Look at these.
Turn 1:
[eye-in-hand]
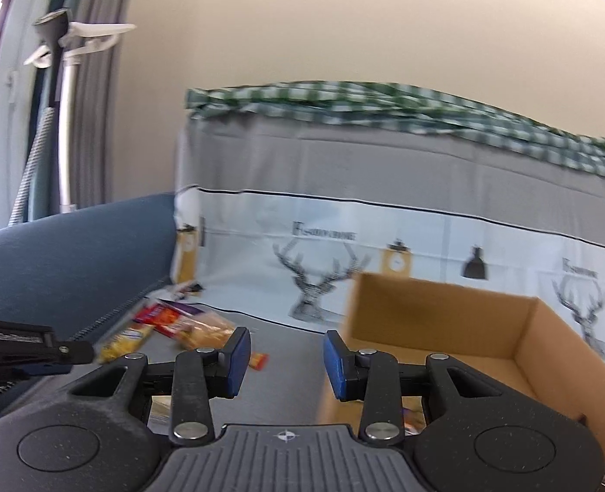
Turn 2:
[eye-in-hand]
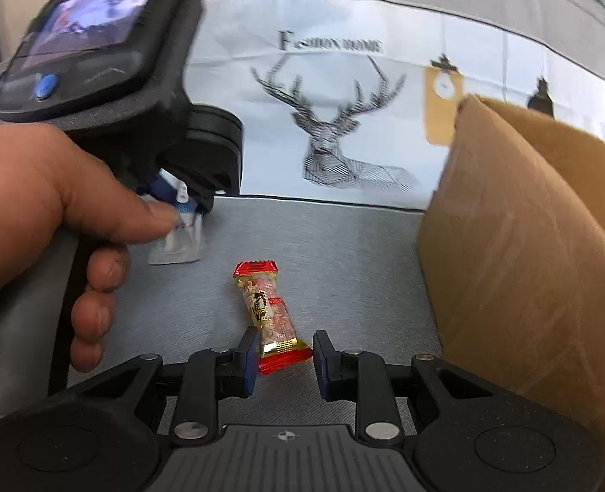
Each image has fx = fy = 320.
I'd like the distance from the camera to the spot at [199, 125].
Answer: ~14.2 centimetres.
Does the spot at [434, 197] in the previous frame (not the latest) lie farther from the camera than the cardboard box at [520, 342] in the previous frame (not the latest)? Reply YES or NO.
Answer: YES.
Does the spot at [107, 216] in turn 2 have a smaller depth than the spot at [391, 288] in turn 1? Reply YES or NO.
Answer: YES.
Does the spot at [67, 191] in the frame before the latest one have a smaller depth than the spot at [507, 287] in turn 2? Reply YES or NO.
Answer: NO.
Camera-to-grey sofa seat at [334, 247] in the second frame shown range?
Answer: ~25.3 centimetres.
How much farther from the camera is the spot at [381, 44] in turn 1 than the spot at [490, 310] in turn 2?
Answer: 62.1 centimetres.
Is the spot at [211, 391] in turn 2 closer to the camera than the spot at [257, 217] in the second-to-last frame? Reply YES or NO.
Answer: YES.
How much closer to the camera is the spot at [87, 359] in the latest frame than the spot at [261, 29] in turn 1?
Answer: 69.9 centimetres.
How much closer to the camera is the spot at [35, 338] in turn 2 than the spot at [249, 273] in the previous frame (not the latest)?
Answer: 57.9 centimetres.
